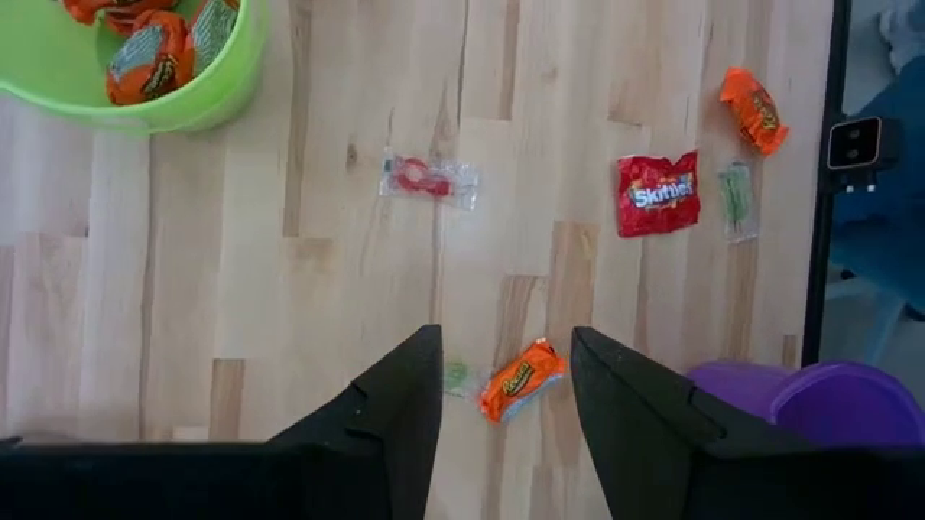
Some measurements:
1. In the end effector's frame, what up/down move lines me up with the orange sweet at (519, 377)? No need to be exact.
down by 6 inches
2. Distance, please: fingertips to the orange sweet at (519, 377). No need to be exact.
11 inches
